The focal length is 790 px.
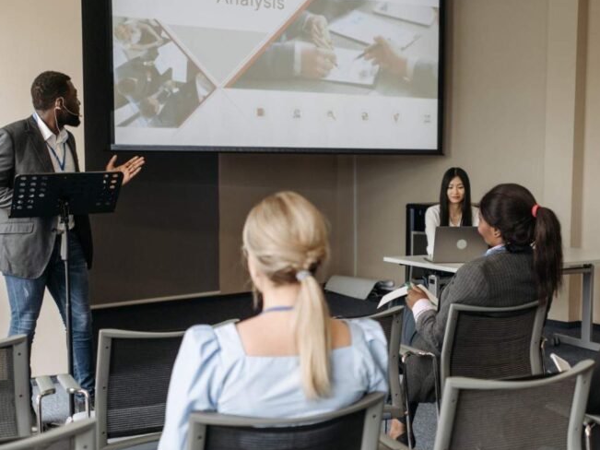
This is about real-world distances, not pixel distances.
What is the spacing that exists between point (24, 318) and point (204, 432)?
8.29 ft

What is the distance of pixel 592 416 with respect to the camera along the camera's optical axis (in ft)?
6.53

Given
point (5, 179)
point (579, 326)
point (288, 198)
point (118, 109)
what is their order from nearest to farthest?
point (288, 198) → point (5, 179) → point (118, 109) → point (579, 326)

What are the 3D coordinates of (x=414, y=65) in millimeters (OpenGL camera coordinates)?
(901, 1261, -6157)

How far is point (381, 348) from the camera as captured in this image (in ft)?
5.53

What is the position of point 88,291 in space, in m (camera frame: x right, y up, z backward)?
(-1.03, -0.33, -3.91)

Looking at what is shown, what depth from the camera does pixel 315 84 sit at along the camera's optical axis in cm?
571

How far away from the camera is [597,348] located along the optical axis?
5.17 meters

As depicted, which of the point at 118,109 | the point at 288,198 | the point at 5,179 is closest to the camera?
the point at 288,198

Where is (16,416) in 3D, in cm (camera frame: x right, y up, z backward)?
(-76, -52, -217)

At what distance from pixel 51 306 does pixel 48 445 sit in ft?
10.2

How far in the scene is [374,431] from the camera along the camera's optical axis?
160cm

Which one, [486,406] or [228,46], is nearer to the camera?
[486,406]

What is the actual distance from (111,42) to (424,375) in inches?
119

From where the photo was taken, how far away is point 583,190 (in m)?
5.81

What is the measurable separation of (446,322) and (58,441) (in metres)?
1.55

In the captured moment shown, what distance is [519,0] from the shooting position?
5975 mm

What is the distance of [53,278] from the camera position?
12.5ft

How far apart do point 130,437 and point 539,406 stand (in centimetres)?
113

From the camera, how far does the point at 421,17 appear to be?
6.11 m

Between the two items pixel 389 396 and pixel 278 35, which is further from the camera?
pixel 278 35

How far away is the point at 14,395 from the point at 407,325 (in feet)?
6.09

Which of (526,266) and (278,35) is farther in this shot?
(278,35)
